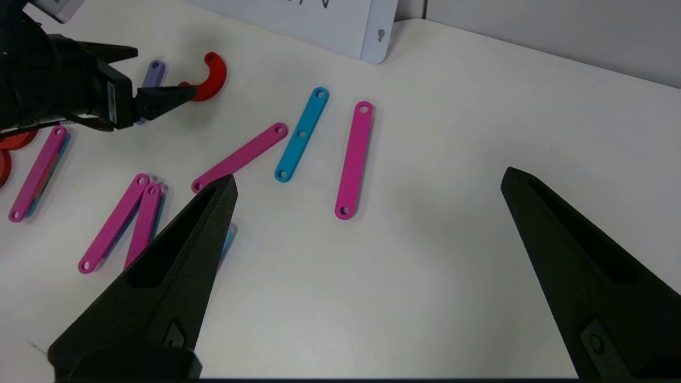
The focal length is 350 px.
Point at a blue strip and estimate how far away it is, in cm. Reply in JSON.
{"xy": [317, 100], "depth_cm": 39.5}
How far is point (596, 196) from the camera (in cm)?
33.5
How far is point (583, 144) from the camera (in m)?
0.35
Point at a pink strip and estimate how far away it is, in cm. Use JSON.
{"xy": [275, 133], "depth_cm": 39.6}
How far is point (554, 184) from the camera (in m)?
0.34
